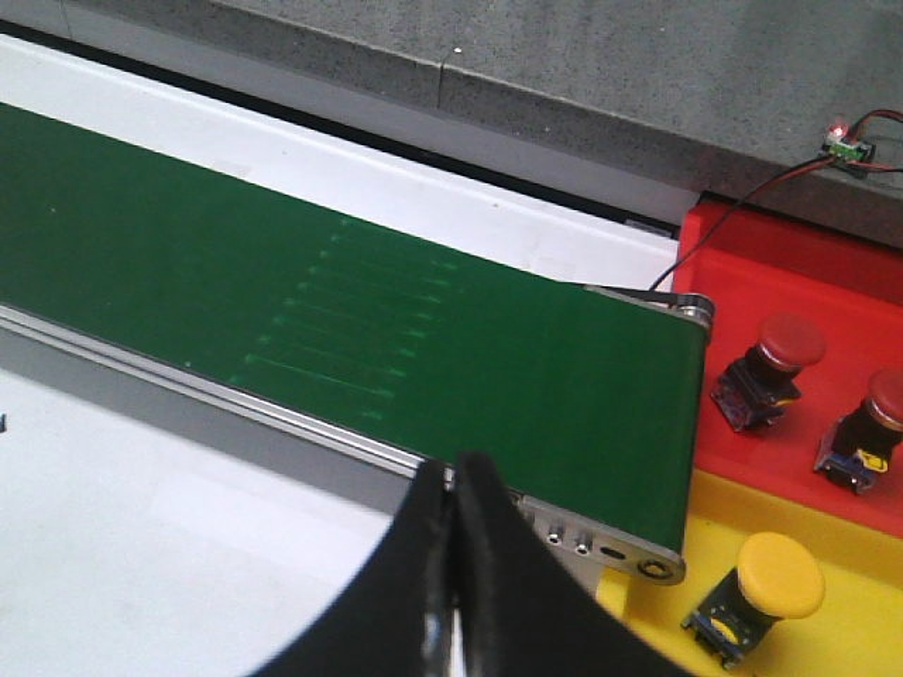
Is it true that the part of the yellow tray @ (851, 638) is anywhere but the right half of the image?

No

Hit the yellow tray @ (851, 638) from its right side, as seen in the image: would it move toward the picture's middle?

Yes

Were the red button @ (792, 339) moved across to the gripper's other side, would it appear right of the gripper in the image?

No

